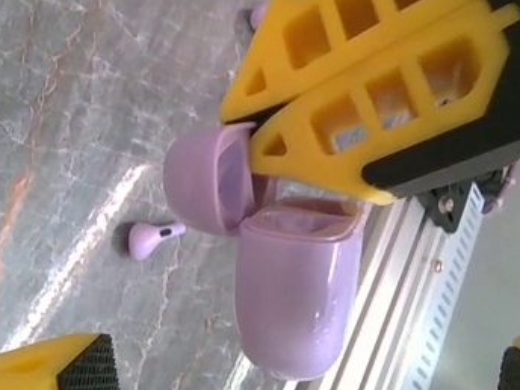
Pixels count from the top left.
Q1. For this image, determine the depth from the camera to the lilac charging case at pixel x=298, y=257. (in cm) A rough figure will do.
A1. 10 cm

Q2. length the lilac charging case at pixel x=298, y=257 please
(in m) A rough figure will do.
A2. 0.03 m

